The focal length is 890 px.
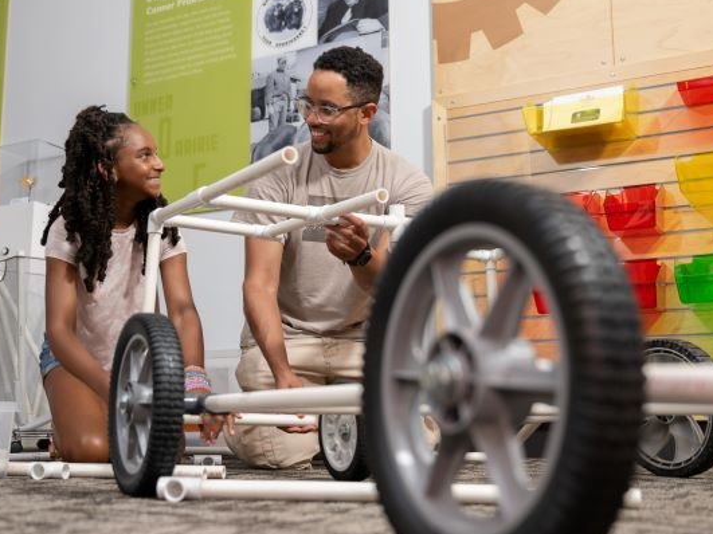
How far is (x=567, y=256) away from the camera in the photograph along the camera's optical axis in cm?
55

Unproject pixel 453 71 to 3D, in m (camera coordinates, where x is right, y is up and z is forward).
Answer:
(0.27, 0.55, 2.54)

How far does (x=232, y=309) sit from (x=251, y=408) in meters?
1.63

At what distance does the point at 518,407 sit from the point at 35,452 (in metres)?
2.05

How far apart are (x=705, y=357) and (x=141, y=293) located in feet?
3.95

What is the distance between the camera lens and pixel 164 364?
1216 mm

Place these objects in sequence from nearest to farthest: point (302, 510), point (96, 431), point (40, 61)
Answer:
point (302, 510) < point (96, 431) < point (40, 61)

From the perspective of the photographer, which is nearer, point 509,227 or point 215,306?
point 509,227

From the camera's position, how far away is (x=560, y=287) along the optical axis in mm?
548

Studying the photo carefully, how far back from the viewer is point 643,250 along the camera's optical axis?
2.20m

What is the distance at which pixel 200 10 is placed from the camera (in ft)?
9.80

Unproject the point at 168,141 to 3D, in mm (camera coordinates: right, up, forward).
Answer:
(-635, 424, 2982)

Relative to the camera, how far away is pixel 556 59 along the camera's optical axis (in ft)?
7.99

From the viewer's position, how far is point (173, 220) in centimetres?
153

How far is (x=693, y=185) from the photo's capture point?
85.0 inches

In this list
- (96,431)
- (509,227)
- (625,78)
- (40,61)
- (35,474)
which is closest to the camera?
(509,227)

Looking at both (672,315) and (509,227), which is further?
(672,315)

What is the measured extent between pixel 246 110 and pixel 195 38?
355 millimetres

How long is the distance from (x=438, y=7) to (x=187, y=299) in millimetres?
1175

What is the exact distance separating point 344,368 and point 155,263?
620 mm

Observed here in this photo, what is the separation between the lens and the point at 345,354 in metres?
2.05

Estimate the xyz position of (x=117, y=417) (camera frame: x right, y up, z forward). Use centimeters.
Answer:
(-36, -23, 134)

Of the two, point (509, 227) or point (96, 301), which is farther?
point (96, 301)
